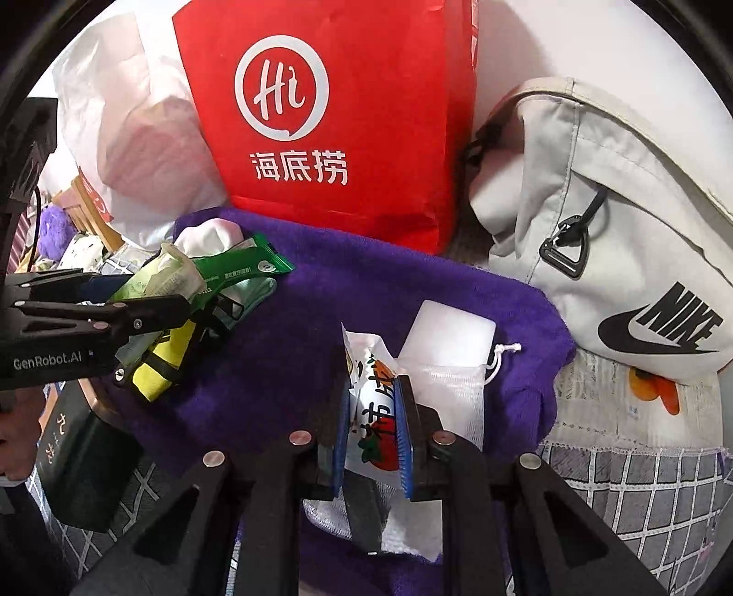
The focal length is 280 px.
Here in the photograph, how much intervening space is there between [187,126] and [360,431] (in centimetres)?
35.9

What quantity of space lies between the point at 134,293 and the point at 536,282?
261 millimetres

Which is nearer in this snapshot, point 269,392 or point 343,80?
point 343,80

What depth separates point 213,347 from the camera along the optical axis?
19.3 centimetres

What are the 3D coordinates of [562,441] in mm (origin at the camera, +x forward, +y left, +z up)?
(141, -126, -85)

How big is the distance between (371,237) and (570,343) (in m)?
0.164

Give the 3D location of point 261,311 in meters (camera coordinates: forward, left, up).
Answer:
(0.216, 0.090, 0.001)

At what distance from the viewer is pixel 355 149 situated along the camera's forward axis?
0.537 feet

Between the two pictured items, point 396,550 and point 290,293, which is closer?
point 396,550

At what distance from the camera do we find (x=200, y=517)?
41 mm

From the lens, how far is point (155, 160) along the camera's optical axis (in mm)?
198

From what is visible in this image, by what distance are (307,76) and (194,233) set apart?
0.543 ft

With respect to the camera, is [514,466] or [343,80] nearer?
[514,466]

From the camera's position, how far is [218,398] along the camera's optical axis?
6.72 inches

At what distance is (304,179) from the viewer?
19.9cm

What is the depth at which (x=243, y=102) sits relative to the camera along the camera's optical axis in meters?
0.156

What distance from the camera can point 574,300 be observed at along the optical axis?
6.11 inches
